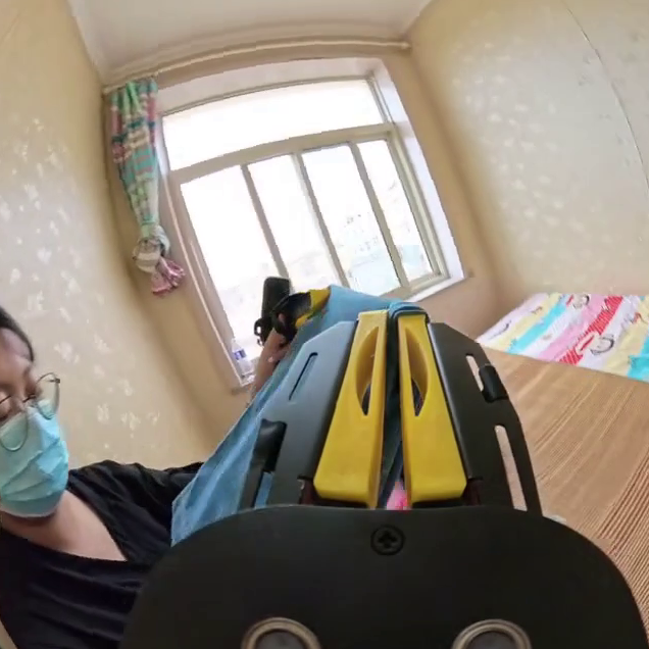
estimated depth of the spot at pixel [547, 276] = 1.84 m
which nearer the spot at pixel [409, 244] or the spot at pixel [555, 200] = the spot at pixel [555, 200]
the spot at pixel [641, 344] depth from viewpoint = 0.82 m
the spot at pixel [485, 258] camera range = 2.41 m
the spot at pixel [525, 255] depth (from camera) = 1.99 m
